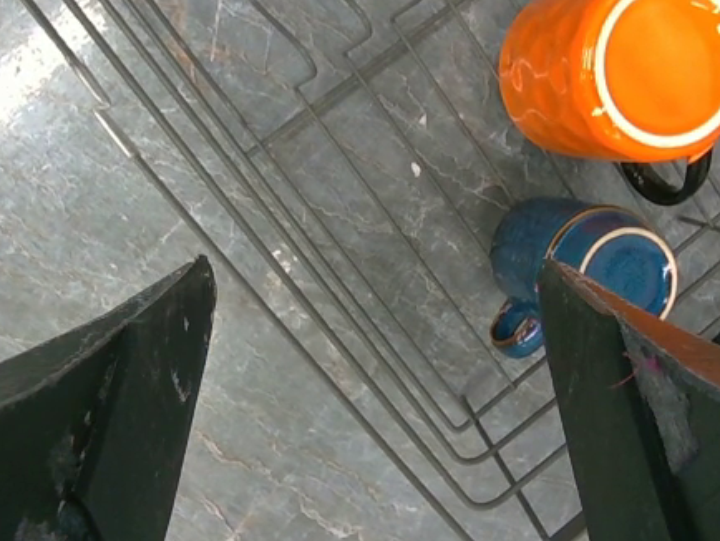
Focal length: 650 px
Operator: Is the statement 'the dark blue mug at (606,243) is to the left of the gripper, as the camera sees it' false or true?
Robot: false
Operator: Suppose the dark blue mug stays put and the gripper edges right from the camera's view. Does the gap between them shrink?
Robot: yes
